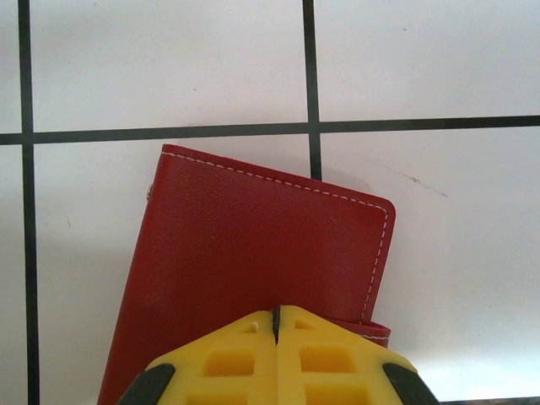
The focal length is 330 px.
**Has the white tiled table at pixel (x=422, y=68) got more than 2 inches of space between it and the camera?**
Yes.

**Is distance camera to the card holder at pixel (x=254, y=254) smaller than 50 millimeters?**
No.

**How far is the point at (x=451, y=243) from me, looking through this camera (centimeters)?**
It's 12 centimeters away.

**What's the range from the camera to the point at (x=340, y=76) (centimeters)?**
Looks like 12 centimeters.

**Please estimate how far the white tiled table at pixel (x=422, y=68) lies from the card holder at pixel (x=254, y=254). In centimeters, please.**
About 9 centimeters apart.

